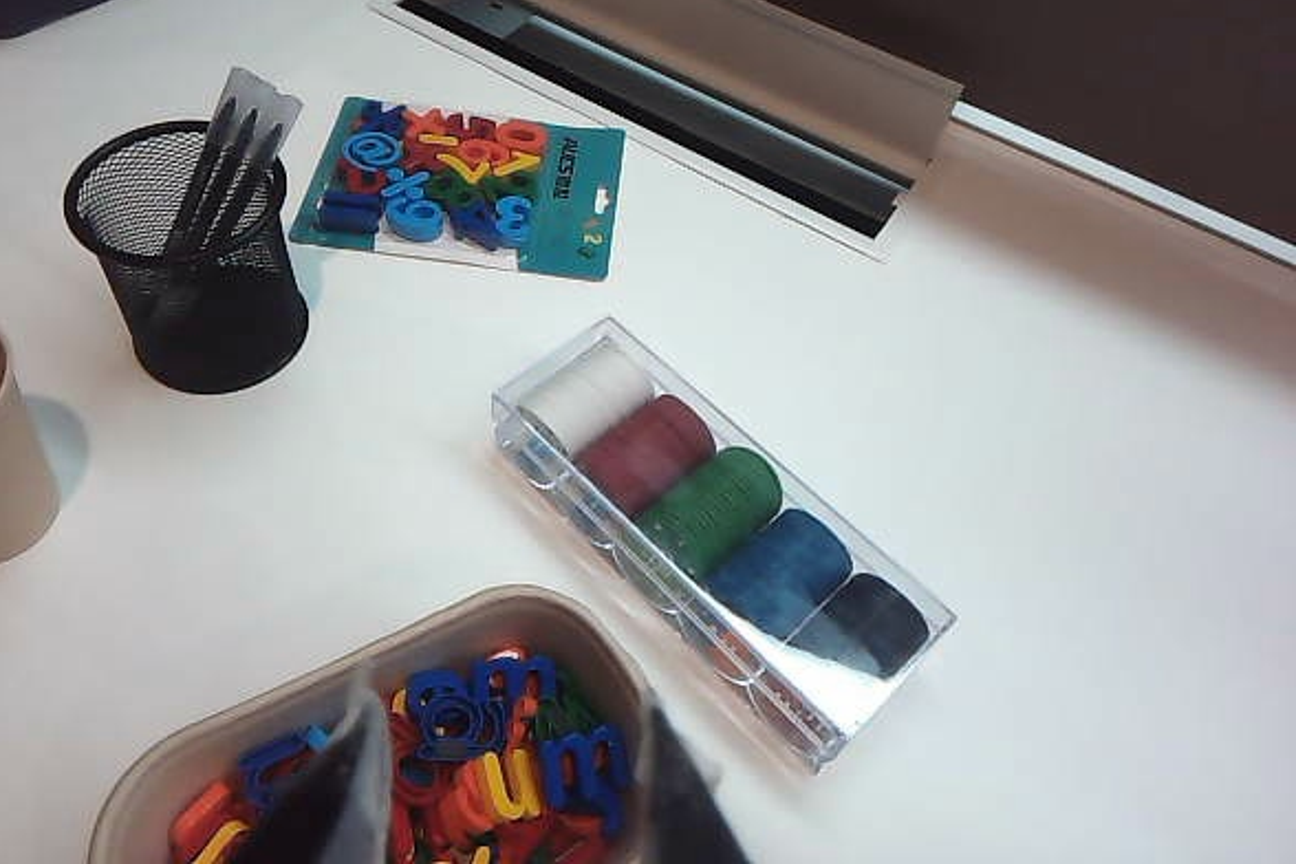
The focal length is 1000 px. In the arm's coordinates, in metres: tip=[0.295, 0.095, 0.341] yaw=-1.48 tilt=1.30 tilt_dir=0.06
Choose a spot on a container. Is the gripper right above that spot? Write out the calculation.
Container: at (195, 265)
Going straight down, the gripper lands: below the image
Gap right in the image ≈ -0.148 m
Gap up in the image ≈ 0.265 m
Image right, in the arm's axes = (cos(yaw), sin(yaw)) = (cos(-1.48), sin(-1.48)) = (0.091, -0.996)
Image up, in the arm's axes = (-sin(yaw), cos(yaw)) = (0.996, 0.091)
Move = gap right × image right + gap up × image up = -0.148 × (0.091, -0.996) + 0.265 × (0.996, 0.091) = (0.250, 0.172) m
New position = tip + move = (0.295, 0.095) + (0.250, 0.172) = (0.545, 0.267) m
Length of the move = √(0.250² + 0.172²) = 0.303 m
Lined up (within 0.02 m)? 0.303 ≥ 0.02, so no
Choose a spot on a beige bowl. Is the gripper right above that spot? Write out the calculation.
Beige bowl: at (150, 790)
Going straight down, the gripper lands: below the image
Gap right in the image ≈ -0.119 m
Gap up in the image ≈ 0.077 m
Image right, in the arm's axes = (cos(yaw), sin(yaw)) = (cos(-1.48), sin(-1.48)) = (0.091, -0.996)
Image up, in the arm's axes = (-sin(yaw), cos(yaw)) = (0.996, 0.091)
Move = gap right × image right + gap up × image up = -0.119 × (0.091, -0.996) + 0.077 × (0.996, 0.091) = (0.066, 0.126) m
New position = tip + move = (0.295, 0.095) + (0.066, 0.126) = (0.361, 0.221) m
Length of the move = √(0.066² + 0.126²) = 0.142 m
Lined up (within 0.02 m)? 0.142 ≥ 0.02, so no
